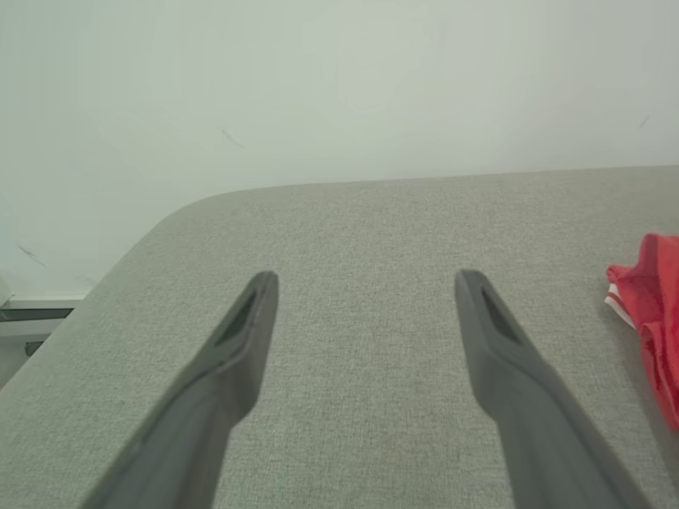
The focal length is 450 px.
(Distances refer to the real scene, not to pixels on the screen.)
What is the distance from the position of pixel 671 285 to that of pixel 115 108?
2.392ft

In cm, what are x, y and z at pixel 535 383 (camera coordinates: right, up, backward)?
(3.3, -2.2, -7.2)

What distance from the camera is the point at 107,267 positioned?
845 millimetres

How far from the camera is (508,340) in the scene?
8.3 centimetres

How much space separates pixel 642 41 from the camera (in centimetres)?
53.0

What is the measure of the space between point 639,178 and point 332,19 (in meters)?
0.411

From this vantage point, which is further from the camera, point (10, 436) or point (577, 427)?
point (10, 436)

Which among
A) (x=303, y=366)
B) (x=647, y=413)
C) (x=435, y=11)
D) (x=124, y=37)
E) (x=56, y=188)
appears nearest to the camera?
(x=647, y=413)

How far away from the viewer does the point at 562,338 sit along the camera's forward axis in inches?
10.09

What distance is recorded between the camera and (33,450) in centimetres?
26.6

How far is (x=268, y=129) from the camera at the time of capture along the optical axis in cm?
66.2

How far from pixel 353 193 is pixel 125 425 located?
31.3cm

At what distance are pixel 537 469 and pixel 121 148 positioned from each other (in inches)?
30.59

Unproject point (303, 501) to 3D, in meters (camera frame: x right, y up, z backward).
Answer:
(-0.017, -0.120, -0.209)

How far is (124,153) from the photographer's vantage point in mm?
718

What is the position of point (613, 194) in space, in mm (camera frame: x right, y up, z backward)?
(253, 56, -393)

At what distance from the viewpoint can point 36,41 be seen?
2.124 ft

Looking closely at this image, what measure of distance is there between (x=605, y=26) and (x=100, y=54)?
2.219 ft

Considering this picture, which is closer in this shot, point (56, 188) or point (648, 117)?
point (648, 117)

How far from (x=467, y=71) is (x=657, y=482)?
52.6cm

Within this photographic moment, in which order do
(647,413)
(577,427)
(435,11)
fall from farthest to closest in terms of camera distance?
(435,11) > (647,413) > (577,427)

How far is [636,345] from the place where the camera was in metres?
0.243
